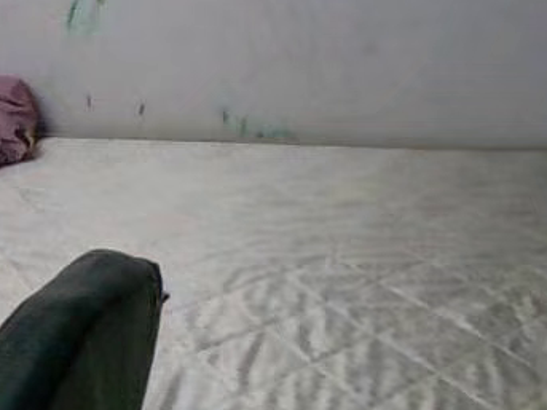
what is distance of the spot at pixel (x=257, y=161) to the camera

1.3 meters

how far is the spot at pixel (x=517, y=335) from the spot at pixel (x=83, y=114) in real life

1.0 meters

The spot at pixel (x=517, y=335) and the spot at pixel (x=240, y=142): which is further from the camera?

the spot at pixel (x=240, y=142)

Is distance camera to the spot at pixel (x=83, y=114) smaller than 3.5 meters?

yes

Okay, the spot at pixel (x=64, y=161) versus the spot at pixel (x=471, y=214): which one's closer to the camera?

the spot at pixel (x=471, y=214)

Tell me if the spot at pixel (x=174, y=197) is beyond 0.7 meters from the camera.

yes

